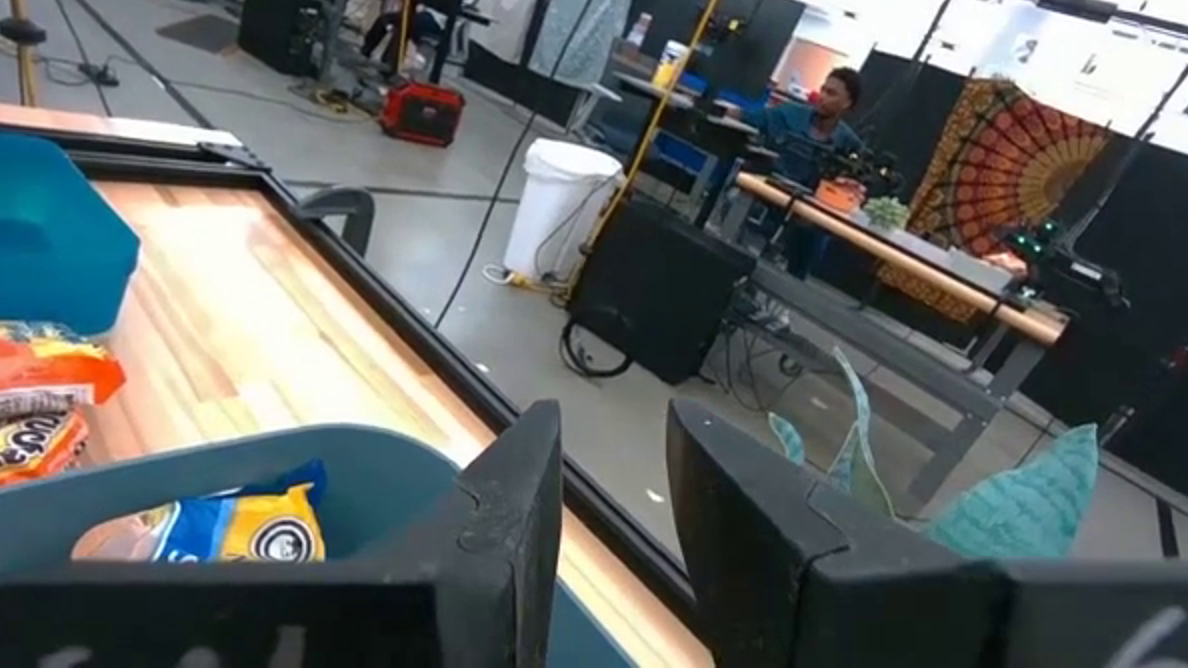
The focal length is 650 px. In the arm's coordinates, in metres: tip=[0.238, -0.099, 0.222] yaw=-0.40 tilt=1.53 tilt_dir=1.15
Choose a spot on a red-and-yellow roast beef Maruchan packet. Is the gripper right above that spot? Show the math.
Red-and-yellow roast beef Maruchan packet: at (11, 369)
Where the gripper would land: below the picture
Offset right in the picture ≈ -0.219 m
Offset up in the picture ≈ 0.166 m
Picture right, in the arm's axes = (cos(yaw), sin(yaw)) = (cos(-0.40), sin(-0.40)) = (0.921, -0.389)
Picture up, in the arm's axes = (-sin(yaw), cos(yaw)) = (0.389, 0.921)
Move = offset right × picture right + offset up × picture up = -0.219 × (0.921, -0.389) + 0.166 × (0.389, 0.921) = (-0.137, 0.238) m
Goal = tip + move = (0.238, -0.099) + (-0.137, 0.238) = (0.101, 0.139) m
Length of the move = √((-0.137)² + 0.238²) = 0.275 m
Lined up (within 0.02 m)? 0.275 ≥ 0.02, so no
